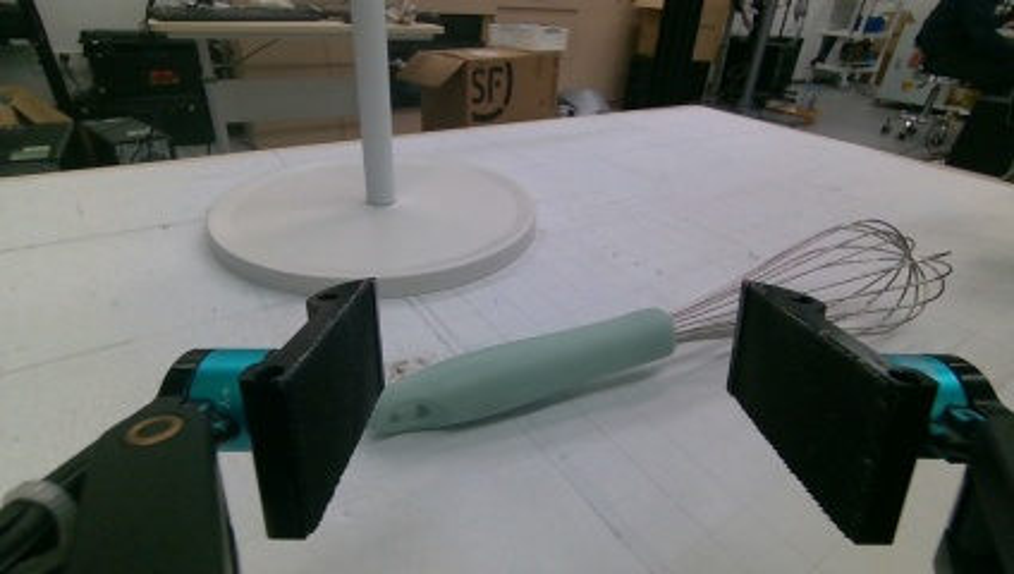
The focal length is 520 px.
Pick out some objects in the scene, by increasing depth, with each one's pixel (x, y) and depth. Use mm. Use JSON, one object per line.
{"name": "white round stand", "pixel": [307, 228], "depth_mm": 316}
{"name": "green handled whisk", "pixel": [869, 276], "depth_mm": 320}
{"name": "cardboard box", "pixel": [472, 87], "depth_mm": 1864}
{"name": "swivel chair", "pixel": [938, 123], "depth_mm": 3179}

